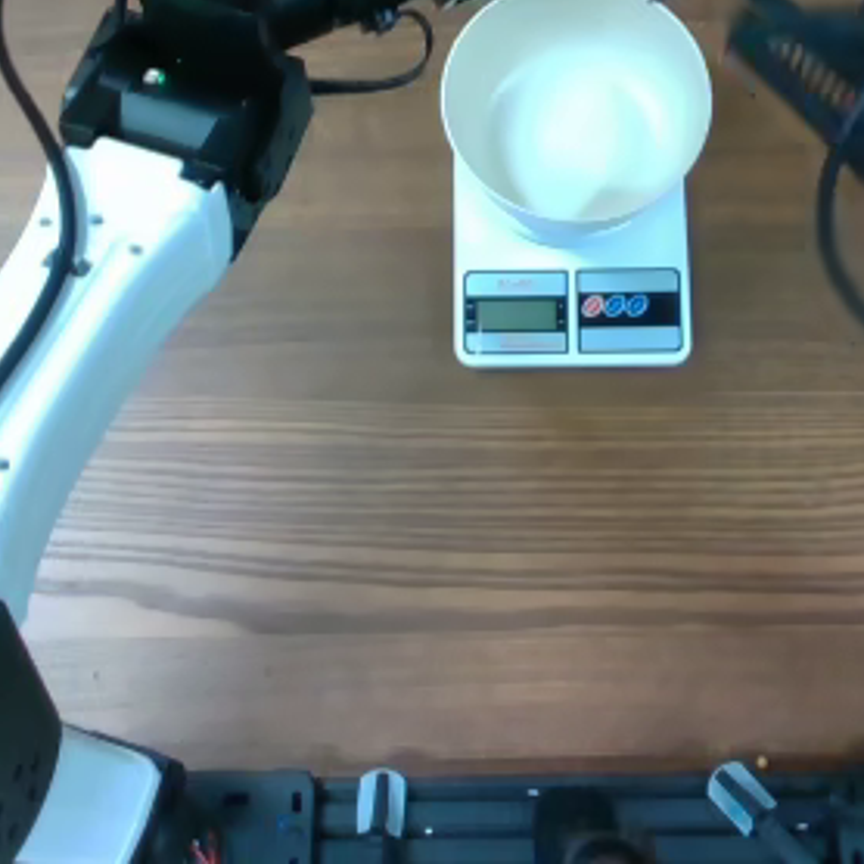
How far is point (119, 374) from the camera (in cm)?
49.8
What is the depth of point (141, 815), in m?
0.67
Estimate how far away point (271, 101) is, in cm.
55.2
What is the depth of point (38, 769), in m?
0.47
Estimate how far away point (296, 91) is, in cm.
55.9
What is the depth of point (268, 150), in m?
0.55
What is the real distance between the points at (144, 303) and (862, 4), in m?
0.28
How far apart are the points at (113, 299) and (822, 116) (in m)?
0.26
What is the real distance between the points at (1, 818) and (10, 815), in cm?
0.8
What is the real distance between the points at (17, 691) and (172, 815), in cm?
29.4
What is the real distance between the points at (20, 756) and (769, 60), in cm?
35.0
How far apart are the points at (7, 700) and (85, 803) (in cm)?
20.5
